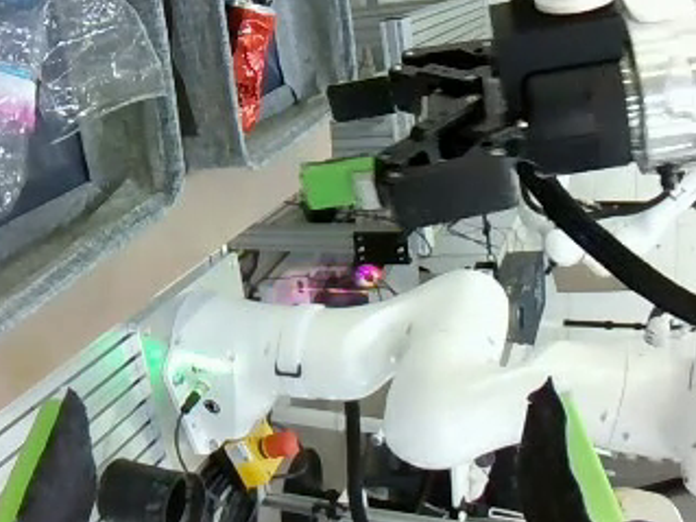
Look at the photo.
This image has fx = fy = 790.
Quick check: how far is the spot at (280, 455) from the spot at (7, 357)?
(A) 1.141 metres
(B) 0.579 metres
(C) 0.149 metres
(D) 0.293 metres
(B) 0.579 metres
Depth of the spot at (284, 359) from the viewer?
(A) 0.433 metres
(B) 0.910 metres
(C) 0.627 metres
(B) 0.910 metres
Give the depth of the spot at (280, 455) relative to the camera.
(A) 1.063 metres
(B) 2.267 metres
(A) 1.063 metres
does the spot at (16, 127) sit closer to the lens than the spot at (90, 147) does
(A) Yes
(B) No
(A) Yes
